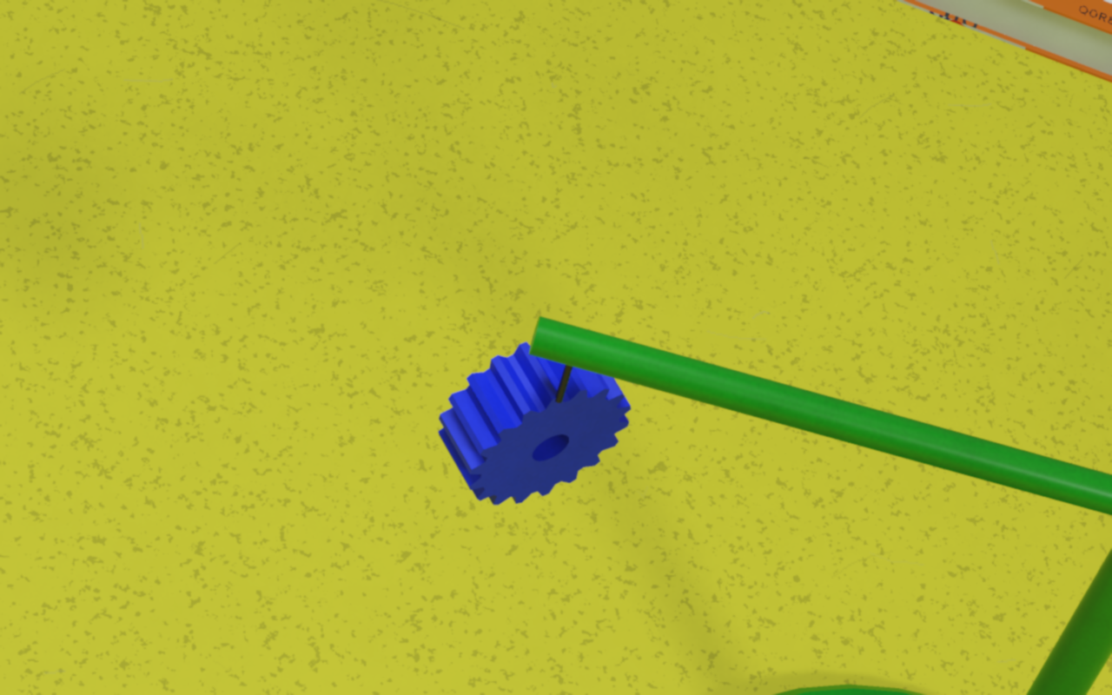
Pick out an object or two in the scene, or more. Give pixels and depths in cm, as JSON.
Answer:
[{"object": "gear", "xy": [528, 426], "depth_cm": 59.9}]

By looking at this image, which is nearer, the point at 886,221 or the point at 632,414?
the point at 632,414

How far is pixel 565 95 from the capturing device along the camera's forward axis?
0.904 meters

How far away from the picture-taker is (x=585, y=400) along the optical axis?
0.602m

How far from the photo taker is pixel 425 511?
804 millimetres

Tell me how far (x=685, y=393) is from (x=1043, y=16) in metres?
0.395

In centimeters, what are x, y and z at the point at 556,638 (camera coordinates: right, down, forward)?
(0.0, 7.4, 78.8)

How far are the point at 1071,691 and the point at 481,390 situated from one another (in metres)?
0.139

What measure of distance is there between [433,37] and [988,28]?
175 millimetres

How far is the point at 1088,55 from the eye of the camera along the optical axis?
94.7cm

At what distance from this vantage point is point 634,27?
0.926m

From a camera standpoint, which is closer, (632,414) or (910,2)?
(632,414)

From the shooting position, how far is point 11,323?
81.7cm

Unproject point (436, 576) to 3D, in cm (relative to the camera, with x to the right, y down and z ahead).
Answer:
(-3.1, 5.9, 79.3)

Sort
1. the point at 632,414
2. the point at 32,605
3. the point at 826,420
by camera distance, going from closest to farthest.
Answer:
1. the point at 826,420
2. the point at 32,605
3. the point at 632,414

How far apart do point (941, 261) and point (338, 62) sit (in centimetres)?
18.4

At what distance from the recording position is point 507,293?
85.4cm

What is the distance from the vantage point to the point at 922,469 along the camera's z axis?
0.843m
